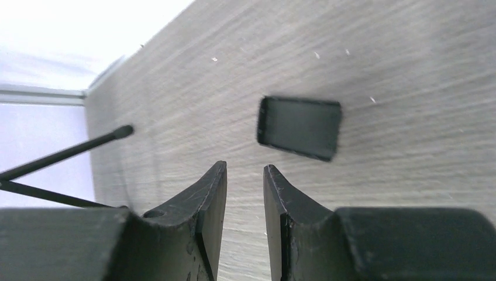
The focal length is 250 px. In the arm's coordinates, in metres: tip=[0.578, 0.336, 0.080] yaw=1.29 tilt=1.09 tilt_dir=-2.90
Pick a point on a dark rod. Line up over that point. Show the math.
Dark rod: pixel (124, 131)
Spot straight below the gripper: (297, 163)
Error right in the picture ≈ -0.277 m
Error up in the picture ≈ 0.028 m
Picture right, in the arm's axes = (cos(yaw), sin(yaw)) = (cos(1.29), sin(1.29)) = (0.277, 0.961)
Picture up, in the arm's axes = (-sin(yaw), cos(yaw)) = (-0.961, 0.277)
Move = error right × picture right + error up × picture up = -0.277 × (0.277, 0.961) + 0.028 × (-0.961, 0.277) = (-0.104, -0.258) m
Target = tip + move = (0.578, 0.336) + (-0.104, -0.258) = (0.474, 0.078) m
Distance to move = √((-0.104)² + (-0.258)²) = 0.278 m
Lined up before moving (within 0.02 m)? 0.278 ≥ 0.02, so no
